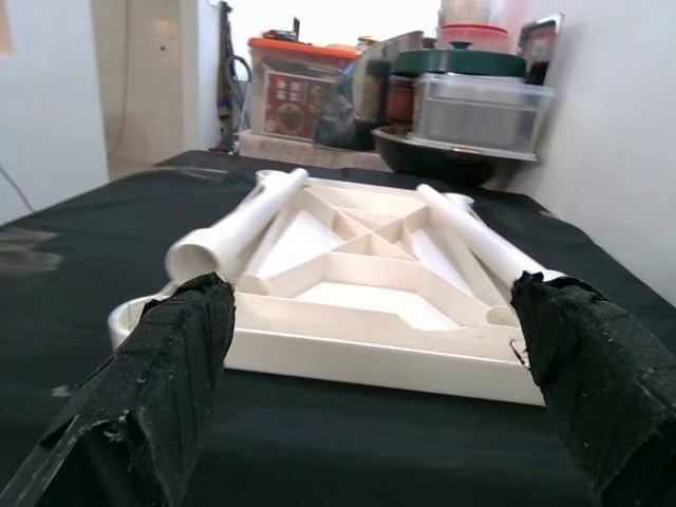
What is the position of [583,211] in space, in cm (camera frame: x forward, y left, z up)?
(76.4, -43.7, 6.9)

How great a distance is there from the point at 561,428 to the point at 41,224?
1.968ft

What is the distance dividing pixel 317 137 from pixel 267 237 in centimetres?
89.0

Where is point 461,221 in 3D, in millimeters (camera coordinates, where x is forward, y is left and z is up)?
(550, -157, 37)

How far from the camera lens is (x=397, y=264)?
1.484ft

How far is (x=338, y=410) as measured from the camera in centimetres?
27.9

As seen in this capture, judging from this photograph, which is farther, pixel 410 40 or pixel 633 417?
pixel 410 40

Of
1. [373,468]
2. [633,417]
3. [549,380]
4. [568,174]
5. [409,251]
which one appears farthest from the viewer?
[568,174]

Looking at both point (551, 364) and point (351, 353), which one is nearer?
point (551, 364)

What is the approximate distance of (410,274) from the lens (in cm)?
45.4

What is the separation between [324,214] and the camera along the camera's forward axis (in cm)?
62.0

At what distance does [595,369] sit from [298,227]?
1.704 feet

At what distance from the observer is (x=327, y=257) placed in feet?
1.469

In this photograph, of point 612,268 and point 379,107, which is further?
point 379,107

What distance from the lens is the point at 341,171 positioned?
97.0 centimetres

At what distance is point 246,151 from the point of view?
1.336 meters

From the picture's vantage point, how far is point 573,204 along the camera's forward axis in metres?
0.796

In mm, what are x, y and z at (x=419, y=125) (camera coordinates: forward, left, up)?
(965, -183, 281)

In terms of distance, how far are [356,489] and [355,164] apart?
115.6 cm

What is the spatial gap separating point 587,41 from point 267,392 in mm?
877

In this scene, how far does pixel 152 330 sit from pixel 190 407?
16mm

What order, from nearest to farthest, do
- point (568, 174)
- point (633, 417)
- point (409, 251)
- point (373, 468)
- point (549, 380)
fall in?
point (633, 417) → point (549, 380) → point (373, 468) → point (409, 251) → point (568, 174)

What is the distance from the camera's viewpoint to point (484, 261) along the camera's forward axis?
477 millimetres
